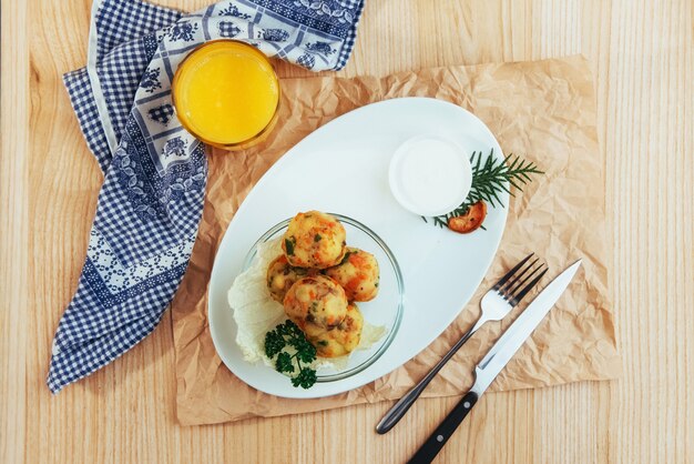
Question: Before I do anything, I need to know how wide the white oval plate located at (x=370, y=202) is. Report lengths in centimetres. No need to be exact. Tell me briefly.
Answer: Looks like 19cm.

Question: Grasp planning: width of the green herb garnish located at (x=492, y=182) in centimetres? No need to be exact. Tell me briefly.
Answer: 5cm wide.

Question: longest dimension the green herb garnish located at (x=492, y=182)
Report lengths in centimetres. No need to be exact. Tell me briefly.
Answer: 10cm end to end.

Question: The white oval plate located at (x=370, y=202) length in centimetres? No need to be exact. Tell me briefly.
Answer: Around 29cm, longest side.

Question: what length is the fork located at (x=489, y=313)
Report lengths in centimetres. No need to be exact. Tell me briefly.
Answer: Roughly 20cm.

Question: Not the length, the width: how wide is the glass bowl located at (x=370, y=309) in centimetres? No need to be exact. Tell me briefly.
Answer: Close to 13cm.

